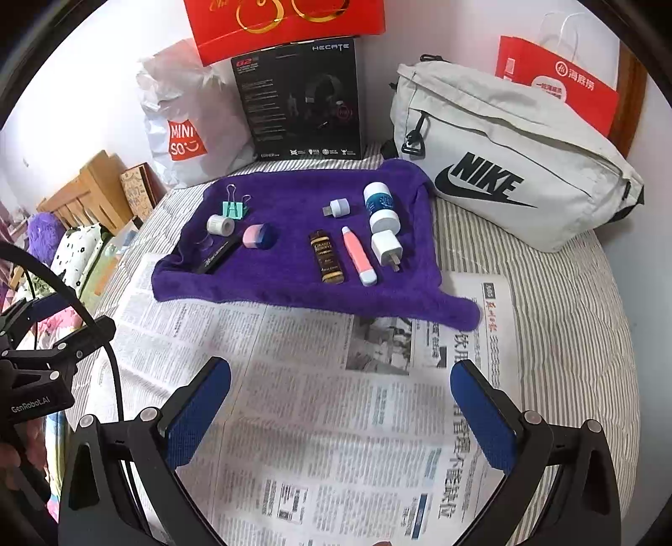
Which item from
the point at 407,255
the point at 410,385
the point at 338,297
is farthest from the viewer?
the point at 407,255

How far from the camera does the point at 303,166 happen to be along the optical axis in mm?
439

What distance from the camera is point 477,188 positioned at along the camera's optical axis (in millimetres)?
290

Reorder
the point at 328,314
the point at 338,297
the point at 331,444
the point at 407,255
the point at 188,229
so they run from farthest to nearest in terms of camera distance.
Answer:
1. the point at 188,229
2. the point at 407,255
3. the point at 328,314
4. the point at 338,297
5. the point at 331,444

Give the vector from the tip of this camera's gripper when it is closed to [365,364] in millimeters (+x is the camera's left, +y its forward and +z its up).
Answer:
(-21, 106, -37)

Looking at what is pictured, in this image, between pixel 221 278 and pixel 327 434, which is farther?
pixel 221 278

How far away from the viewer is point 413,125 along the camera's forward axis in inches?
11.68

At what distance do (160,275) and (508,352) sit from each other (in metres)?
0.418

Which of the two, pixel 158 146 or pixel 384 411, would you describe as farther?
pixel 158 146

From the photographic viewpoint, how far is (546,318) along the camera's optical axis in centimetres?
23.5

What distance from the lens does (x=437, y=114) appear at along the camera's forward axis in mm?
269

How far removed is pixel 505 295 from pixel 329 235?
0.739ft

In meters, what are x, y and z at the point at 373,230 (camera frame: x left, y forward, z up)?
(-0.038, 0.301, 0.066)

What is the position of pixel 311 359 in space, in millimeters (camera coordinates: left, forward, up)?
(29, 243, -71)

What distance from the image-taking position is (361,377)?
0.229m

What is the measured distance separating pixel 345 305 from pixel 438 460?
171mm

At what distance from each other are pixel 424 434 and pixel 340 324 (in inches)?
5.37

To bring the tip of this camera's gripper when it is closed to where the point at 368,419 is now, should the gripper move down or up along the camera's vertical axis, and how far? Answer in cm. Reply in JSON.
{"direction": "down", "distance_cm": 8.0}

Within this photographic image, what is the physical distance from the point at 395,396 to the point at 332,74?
0.437 meters

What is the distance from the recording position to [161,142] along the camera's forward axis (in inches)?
14.08

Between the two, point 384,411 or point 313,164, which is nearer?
point 384,411

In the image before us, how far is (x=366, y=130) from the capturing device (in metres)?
0.444

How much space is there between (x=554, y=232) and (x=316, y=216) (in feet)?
1.095

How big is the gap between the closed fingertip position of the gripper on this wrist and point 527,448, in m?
0.097

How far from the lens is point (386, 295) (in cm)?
23.2

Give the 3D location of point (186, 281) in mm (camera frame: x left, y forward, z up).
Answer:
(189, 274, 5)

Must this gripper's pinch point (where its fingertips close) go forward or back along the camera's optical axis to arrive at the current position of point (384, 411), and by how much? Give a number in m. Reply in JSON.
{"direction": "forward", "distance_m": 0.078}
